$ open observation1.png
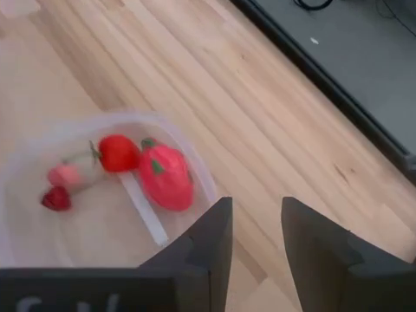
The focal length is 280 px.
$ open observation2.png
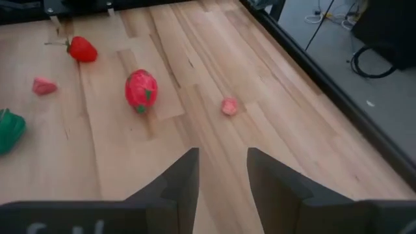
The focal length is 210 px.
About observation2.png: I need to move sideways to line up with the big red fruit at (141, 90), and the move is 10 cm left.
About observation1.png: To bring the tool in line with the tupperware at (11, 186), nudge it left.
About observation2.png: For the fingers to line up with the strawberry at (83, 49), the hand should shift 22 cm left.
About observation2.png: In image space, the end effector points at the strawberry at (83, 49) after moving up.
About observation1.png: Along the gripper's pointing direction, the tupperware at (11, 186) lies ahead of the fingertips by 14 cm.
